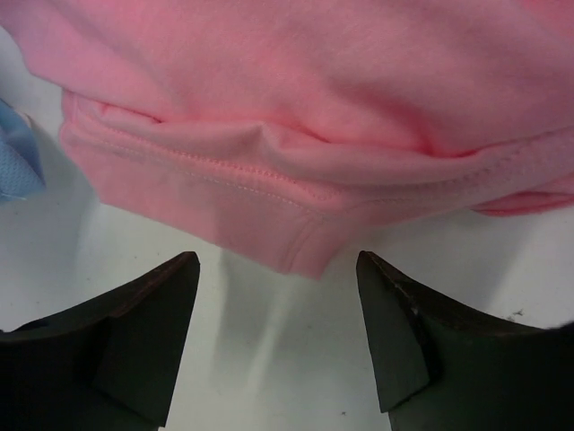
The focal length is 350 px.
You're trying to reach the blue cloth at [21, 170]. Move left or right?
Left.
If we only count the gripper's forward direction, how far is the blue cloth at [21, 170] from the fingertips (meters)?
0.03 meters.
